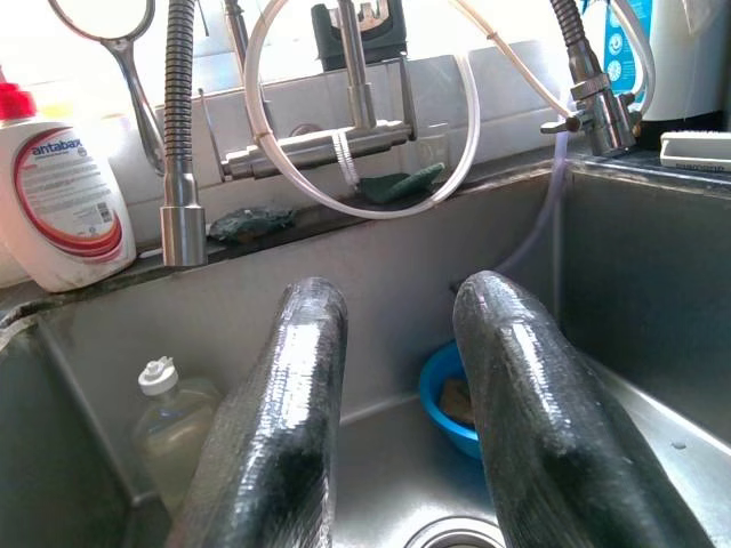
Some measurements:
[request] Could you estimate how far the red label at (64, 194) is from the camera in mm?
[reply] approx. 351 mm
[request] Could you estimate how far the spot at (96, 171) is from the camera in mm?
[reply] approx. 370 mm
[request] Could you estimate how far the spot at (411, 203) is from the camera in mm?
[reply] approx. 427 mm
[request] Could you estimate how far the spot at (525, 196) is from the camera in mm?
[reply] approx. 477 mm
